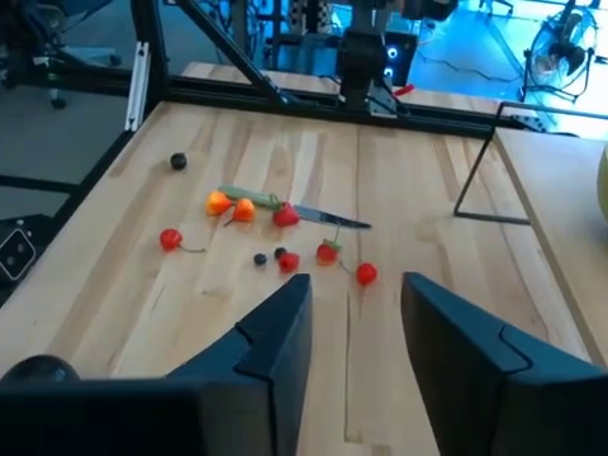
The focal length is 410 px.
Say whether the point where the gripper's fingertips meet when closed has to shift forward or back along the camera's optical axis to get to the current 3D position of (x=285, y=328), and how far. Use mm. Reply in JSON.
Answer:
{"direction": "back", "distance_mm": 34}

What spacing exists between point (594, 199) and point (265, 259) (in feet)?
1.18

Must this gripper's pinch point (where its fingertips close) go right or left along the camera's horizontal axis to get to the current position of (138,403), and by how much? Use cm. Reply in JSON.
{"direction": "left", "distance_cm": 3.1}

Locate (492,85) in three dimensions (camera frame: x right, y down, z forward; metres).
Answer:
(1.344, -1.017, 2.861)

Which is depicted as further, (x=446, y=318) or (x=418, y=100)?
(x=418, y=100)

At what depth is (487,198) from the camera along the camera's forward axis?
24.71 inches

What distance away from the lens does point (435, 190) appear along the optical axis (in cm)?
63.5

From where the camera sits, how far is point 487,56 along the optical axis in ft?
10.75

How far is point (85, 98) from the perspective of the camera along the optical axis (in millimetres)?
2436

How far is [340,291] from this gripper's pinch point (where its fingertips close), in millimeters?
378

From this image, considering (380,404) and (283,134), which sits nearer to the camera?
(380,404)

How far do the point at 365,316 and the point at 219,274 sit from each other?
0.575ft

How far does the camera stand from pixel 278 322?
7.8 cm

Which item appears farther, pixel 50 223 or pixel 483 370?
pixel 50 223

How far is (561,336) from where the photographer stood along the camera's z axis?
1.485 feet

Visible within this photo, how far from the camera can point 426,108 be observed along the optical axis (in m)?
0.79

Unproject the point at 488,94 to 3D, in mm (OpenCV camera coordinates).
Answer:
(1265, -916, 2750)

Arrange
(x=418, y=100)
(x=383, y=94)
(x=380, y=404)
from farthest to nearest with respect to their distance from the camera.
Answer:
1. (x=418, y=100)
2. (x=383, y=94)
3. (x=380, y=404)

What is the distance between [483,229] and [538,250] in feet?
0.26

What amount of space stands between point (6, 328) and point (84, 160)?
5.940 feet

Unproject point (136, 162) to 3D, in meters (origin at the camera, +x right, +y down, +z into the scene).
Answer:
(-0.252, -0.098, 0.633)

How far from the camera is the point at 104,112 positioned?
92.45 inches

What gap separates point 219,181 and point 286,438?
1.846 feet

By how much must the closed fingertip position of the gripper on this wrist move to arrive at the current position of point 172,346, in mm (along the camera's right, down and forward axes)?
(-147, 100, 309)

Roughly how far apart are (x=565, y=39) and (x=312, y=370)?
11.218ft

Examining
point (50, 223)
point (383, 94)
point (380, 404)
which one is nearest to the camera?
point (380, 404)

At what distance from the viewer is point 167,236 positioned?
50.2 centimetres
